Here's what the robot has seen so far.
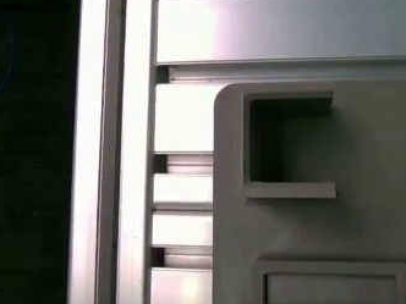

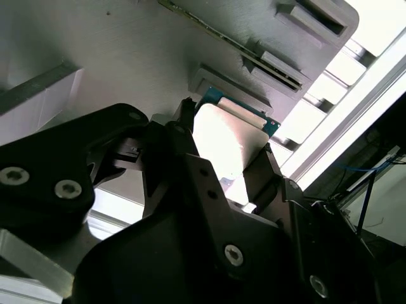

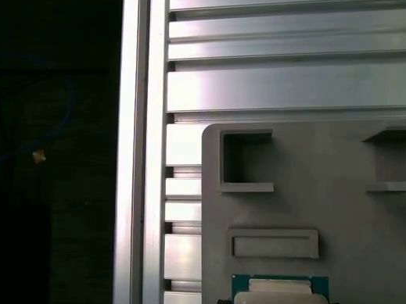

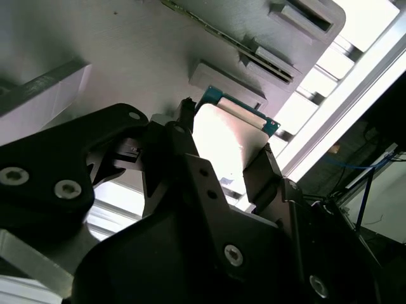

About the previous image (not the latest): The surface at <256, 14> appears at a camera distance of 8.8in.
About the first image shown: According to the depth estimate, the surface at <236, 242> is 6.9in from the camera.
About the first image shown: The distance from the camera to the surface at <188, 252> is 8.0in.
